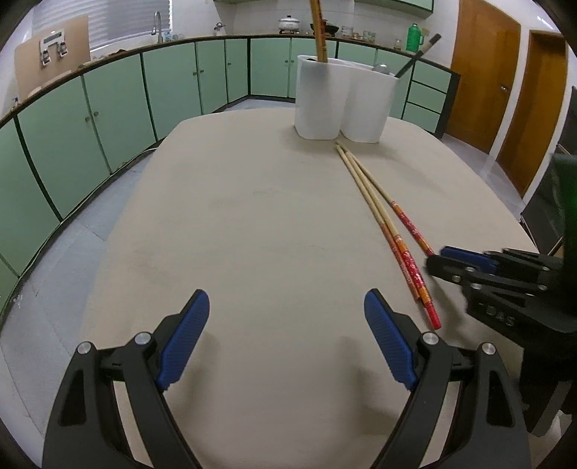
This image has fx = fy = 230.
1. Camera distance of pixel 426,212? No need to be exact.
Its depth is about 221 millimeters.
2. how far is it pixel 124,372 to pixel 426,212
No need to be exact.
My estimate is 277 millimeters.
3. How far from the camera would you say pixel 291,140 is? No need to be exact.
That's 312 millimeters.
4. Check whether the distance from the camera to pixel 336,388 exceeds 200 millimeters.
no
